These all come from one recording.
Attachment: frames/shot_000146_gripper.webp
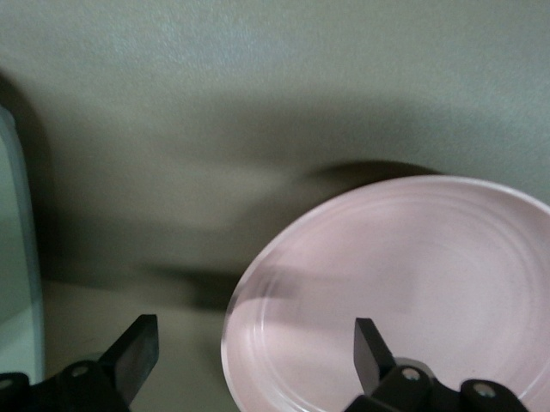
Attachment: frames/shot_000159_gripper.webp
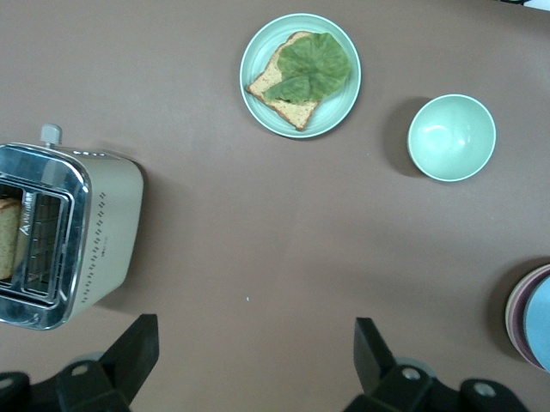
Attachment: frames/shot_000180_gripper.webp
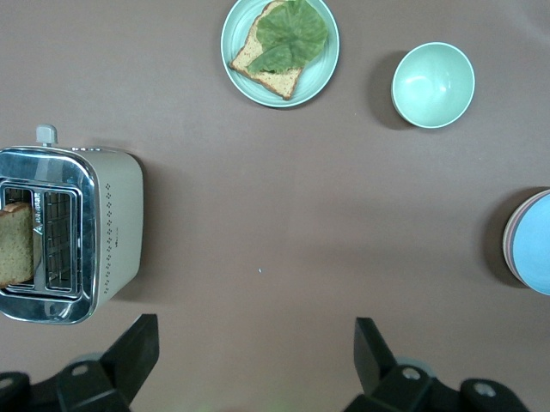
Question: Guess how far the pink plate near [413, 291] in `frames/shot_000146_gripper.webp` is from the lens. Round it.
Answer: 19 centimetres

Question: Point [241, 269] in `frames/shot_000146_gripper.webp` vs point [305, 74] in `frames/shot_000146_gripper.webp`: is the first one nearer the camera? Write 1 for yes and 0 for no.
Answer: 0

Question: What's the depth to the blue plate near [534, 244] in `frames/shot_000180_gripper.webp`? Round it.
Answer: 60 centimetres

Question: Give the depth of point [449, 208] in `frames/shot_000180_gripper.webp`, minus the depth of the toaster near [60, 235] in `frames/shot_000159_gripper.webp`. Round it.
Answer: 19 centimetres

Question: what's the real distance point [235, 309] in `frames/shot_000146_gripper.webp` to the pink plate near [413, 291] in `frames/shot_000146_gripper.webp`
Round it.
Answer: 10 centimetres

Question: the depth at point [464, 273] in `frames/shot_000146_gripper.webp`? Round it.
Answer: 18 centimetres

